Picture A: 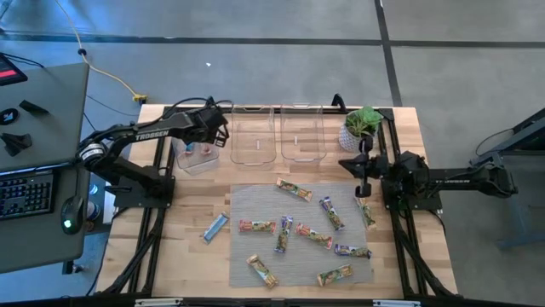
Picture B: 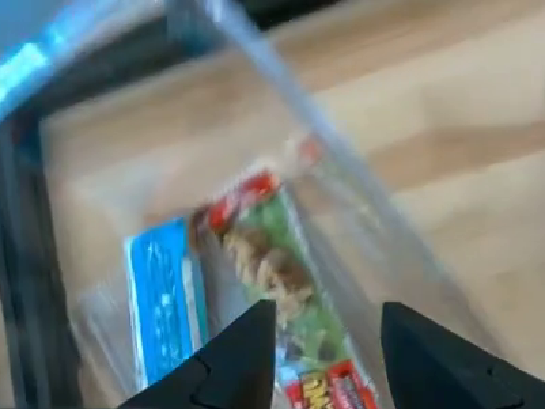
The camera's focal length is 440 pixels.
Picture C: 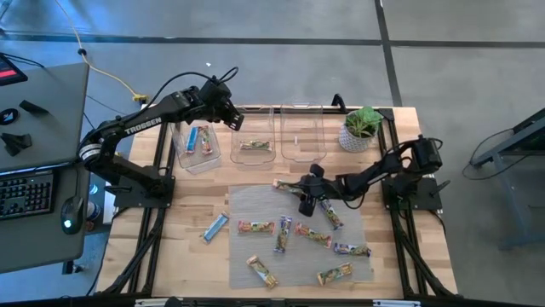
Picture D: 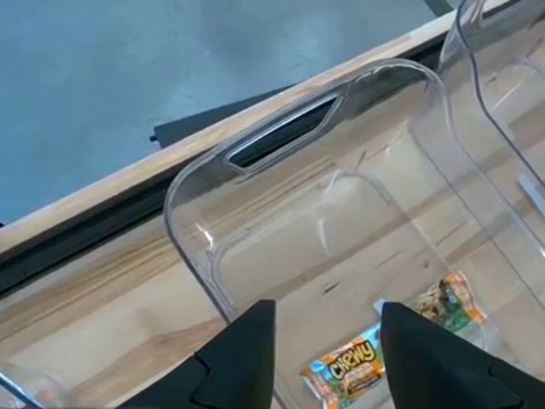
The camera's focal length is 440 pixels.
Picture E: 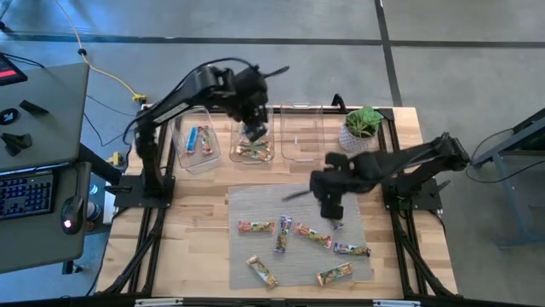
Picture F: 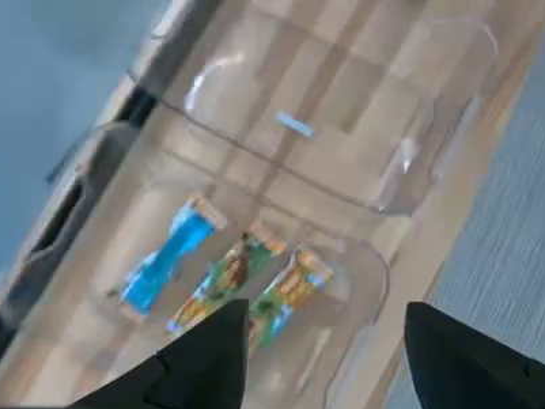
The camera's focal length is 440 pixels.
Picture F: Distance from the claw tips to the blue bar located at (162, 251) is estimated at 314mm.
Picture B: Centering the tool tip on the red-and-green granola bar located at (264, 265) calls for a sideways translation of 24mm left.
